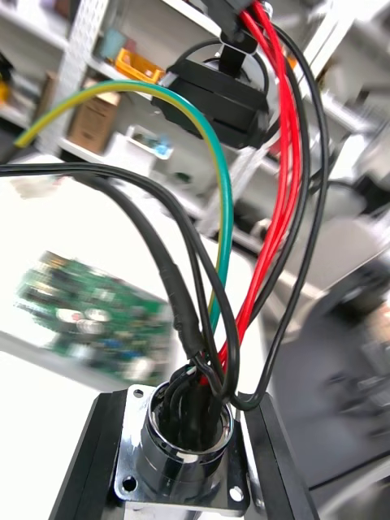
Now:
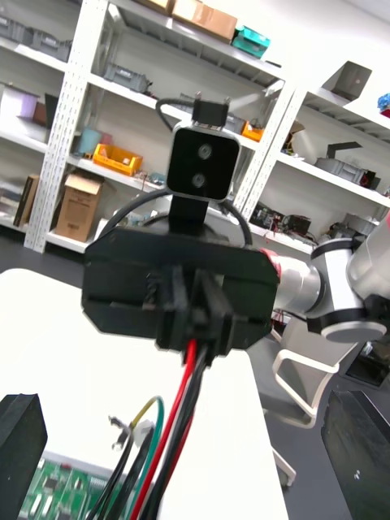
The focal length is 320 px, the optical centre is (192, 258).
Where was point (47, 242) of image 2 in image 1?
[62, 149]
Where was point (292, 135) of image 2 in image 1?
[326, 71]
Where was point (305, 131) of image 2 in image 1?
[341, 69]
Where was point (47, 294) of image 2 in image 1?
[74, 184]
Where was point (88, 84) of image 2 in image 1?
out of view
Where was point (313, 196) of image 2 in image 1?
[332, 141]
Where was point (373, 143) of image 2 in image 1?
out of view
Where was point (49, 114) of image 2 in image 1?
[73, 5]
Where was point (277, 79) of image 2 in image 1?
[324, 0]
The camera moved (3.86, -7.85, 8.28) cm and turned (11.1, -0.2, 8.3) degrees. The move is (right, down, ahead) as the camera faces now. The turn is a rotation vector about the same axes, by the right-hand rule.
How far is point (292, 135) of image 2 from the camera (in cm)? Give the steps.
Same point in image 1: (326, 71)
Lens distortion: small
With the camera's turn undone = (326, 71) rotated by (-11.1, 0.2, -8.3) degrees = (293, 131)
Shift in y = 131 - 135 = -4 px, too small to triangulate
Depth by eye ≈ 239.0 cm
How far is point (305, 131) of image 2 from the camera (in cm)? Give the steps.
Same point in image 1: (341, 69)
Lens distortion: small
With the camera's turn undone = (341, 69) rotated by (-11.1, 0.2, -8.3) degrees = (307, 127)
Shift in y = 127 - 131 = -4 px, too small to triangulate
Depth by eye ≈ 241.7 cm
